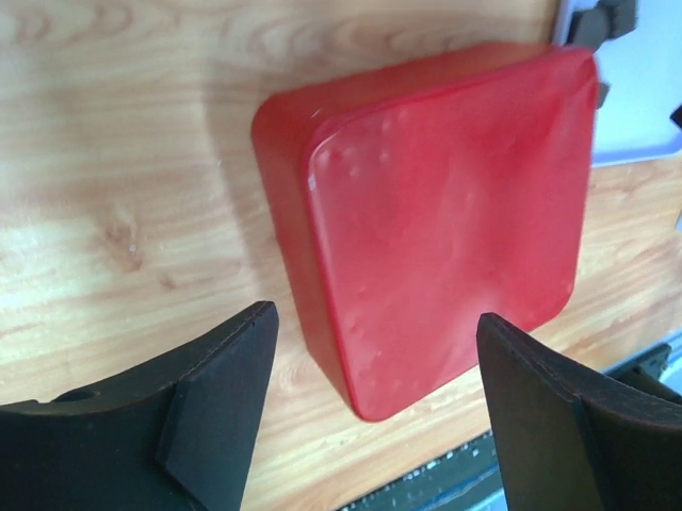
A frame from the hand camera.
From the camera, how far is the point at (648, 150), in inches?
15.7 inches

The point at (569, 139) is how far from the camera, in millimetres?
249 millimetres

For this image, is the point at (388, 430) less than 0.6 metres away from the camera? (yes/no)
Yes

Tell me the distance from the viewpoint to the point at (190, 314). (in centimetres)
26.1 centimetres

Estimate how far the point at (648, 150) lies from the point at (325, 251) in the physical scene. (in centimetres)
36.0 centimetres

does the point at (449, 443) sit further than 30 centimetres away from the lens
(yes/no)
Yes

